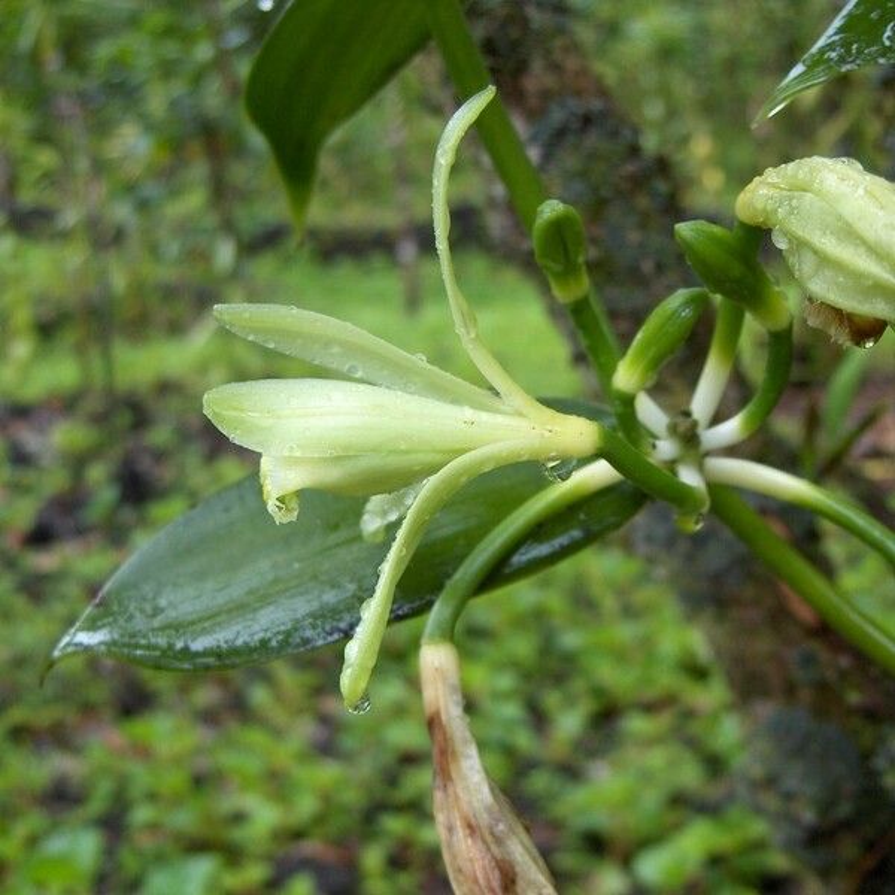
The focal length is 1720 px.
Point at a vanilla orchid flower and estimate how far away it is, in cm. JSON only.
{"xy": [384, 419], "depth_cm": 23.3}
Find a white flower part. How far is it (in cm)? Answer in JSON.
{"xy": [351, 418], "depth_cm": 23.2}
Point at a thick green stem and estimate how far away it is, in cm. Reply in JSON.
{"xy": [507, 543], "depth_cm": 26.5}
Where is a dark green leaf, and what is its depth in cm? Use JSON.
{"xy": [305, 572], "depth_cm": 28.3}
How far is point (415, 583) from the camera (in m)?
0.279
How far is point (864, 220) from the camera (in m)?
0.226
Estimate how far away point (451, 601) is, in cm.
25.8
